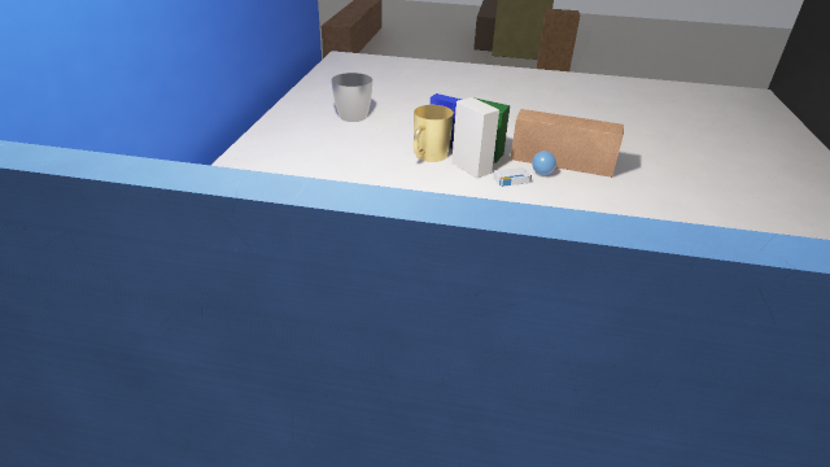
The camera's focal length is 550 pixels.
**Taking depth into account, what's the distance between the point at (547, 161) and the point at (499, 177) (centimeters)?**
9

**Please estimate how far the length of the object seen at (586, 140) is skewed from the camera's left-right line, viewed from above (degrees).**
19

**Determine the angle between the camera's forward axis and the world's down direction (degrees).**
55

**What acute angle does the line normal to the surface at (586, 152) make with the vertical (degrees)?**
90

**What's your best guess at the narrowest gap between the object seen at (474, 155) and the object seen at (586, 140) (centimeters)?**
7

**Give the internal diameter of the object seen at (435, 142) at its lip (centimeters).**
7

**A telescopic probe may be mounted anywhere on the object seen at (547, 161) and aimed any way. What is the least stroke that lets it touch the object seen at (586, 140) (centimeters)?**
1

